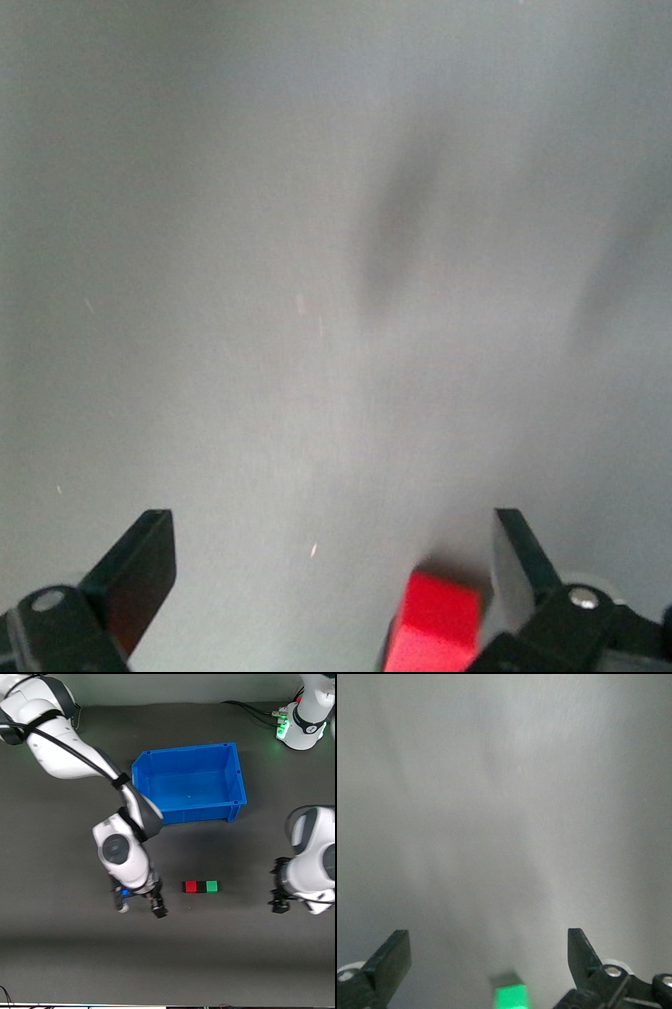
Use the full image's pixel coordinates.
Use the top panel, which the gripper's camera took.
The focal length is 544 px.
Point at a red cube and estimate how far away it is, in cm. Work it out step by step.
Pixel: (438, 622)
Endpoints: (395, 616), (477, 636)
Apparent size = sqrt((477 - 395)^2 + (636 - 616)^2) = 84 px
Physical size ≈ 3.7 cm
Distance = focal length * physical size / apparent size = 544 * 3.7 / 84 = 24.0 cm
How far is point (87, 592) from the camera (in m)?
0.113
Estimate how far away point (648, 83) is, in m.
0.192
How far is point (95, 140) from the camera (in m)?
0.239
